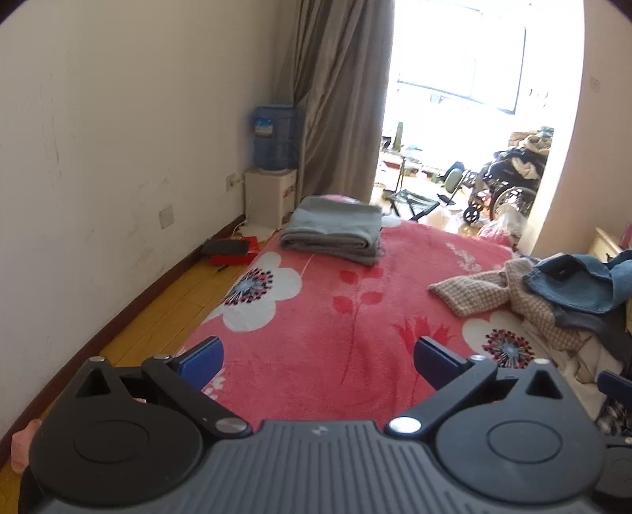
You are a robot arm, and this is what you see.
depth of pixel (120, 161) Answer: 0.862 m
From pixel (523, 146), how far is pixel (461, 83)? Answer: 1.066 m
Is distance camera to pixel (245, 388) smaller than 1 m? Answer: yes
